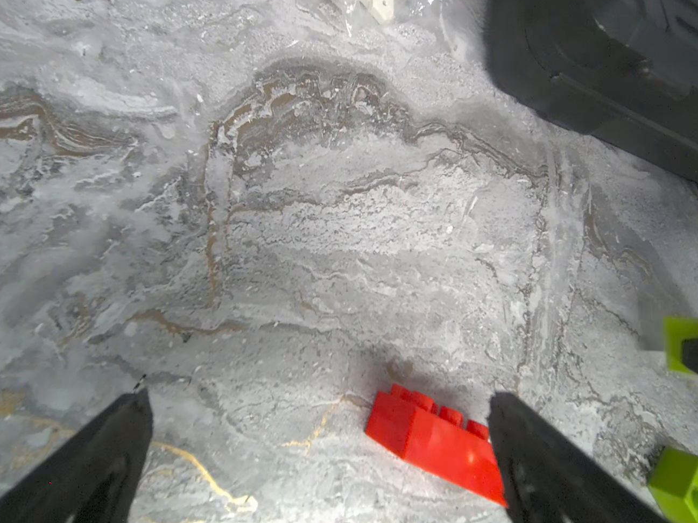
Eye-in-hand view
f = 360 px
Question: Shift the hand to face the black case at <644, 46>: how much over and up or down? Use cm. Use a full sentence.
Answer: In its own frame, the gripper should go toward the black case by 17.1 cm right and 7.5 cm up.

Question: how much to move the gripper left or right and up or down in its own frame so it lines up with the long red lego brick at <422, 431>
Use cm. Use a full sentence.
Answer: Aligning the claw with the long red lego brick at <422, 431> in the gripper's frame takes 4.1 cm right and 5.1 cm down.

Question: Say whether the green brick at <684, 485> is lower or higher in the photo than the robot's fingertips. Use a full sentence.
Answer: The green brick at <684, 485> is lower in the photo.

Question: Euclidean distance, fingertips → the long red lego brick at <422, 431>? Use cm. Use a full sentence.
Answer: The straight-line distance between the gripper tips and the long red lego brick at <422, 431> is 7.2 cm.

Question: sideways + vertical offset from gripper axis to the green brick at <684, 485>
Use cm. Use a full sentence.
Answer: Aligning the claw with the green brick at <684, 485> in the end effector's frame takes 21.4 cm right and 14.3 cm down.

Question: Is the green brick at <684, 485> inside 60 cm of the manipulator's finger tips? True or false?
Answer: true

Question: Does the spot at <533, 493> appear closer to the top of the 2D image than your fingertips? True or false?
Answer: False.

